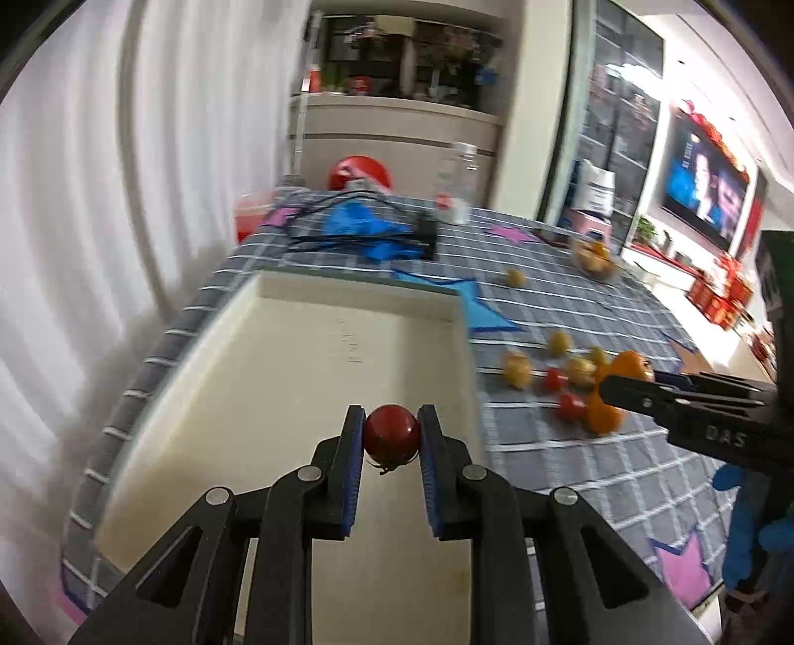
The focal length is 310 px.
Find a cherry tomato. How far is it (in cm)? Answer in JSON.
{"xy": [391, 438], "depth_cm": 10.6}
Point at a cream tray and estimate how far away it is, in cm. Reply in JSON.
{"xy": [278, 357], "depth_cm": 24.1}
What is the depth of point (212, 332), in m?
0.220
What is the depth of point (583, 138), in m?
1.388
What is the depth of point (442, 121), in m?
1.278
